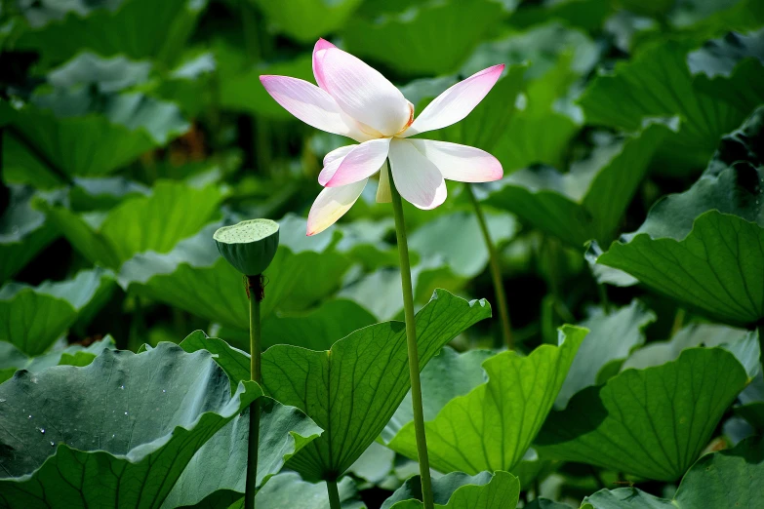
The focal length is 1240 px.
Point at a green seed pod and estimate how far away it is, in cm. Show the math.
Location: (249, 245)
Edges: (218, 248), (277, 242)
Size in pixels = sqrt((277 - 218)**2 + (248 - 242)**2) = 59 px
True size ~ 5.5 cm
Distance = focal length * true size / size in pixels = 1240 * 5.5 / 59 = 115.6 cm
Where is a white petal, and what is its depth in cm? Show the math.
Location: (311, 105)
Edges: (261, 76), (368, 138)
Size in pixels = sqrt((368 - 261)**2 + (138 - 76)**2) = 124 px
True size ~ 11.6 cm
Distance = focal length * true size / size in pixels = 1240 * 11.6 / 124 = 116.0 cm
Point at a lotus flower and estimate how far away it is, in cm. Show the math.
Location: (382, 133)
Edges: (260, 78), (502, 170)
Size in pixels = sqrt((502 - 260)**2 + (170 - 78)**2) = 259 px
True size ~ 23.8 cm
Distance = focal length * true size / size in pixels = 1240 * 23.8 / 259 = 113.9 cm
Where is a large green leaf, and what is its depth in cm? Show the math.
Location: (354, 380)
Edges: (290, 460), (485, 302)
Size in pixels = sqrt((485 - 290)**2 + (460 - 302)**2) = 251 px
True size ~ 26.0 cm
Distance = focal length * true size / size in pixels = 1240 * 26.0 / 251 = 128.4 cm
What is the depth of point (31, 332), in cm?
168.9
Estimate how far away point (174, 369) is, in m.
1.259
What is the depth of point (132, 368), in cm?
127.0
